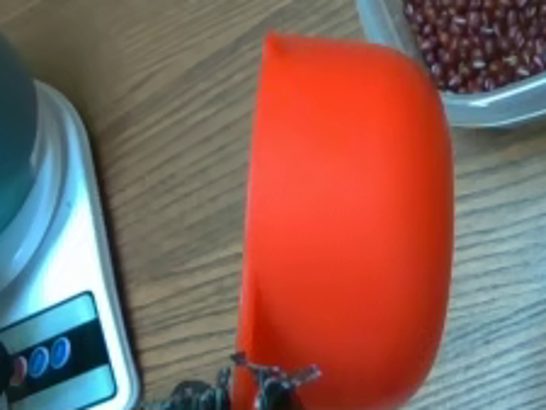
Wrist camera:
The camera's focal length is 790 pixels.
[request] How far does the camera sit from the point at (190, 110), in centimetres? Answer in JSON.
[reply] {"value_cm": 43.4}
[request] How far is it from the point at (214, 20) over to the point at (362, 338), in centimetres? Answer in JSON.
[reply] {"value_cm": 36.3}
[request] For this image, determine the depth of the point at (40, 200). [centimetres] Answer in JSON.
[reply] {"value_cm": 41.3}
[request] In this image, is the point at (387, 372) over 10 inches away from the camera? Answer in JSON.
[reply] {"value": false}
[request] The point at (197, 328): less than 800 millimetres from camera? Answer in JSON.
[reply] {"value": true}
